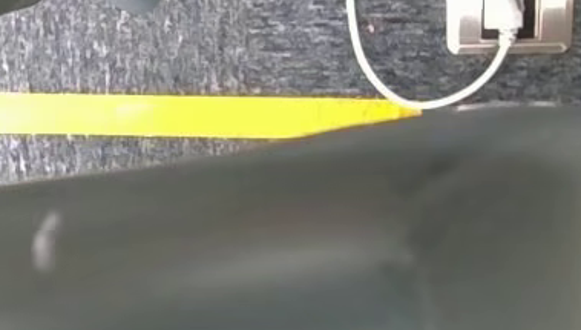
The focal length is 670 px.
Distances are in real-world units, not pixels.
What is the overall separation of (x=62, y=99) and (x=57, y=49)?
5.3 centimetres

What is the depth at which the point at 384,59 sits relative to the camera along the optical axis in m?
0.67

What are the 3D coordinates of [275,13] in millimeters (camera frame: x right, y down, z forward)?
(-16, -153, 666)

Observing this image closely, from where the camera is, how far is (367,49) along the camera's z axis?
2.206ft

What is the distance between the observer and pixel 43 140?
2.323 feet

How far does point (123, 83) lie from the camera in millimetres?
694

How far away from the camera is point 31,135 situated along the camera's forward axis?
2.322ft

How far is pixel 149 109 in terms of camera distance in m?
0.69

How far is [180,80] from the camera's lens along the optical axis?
0.69 m

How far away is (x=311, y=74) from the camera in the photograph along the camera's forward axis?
68.0 cm

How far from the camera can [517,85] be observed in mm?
670

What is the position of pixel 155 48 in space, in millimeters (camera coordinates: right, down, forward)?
(-142, -122, 682)

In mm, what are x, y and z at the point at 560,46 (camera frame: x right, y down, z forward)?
(259, -114, 657)
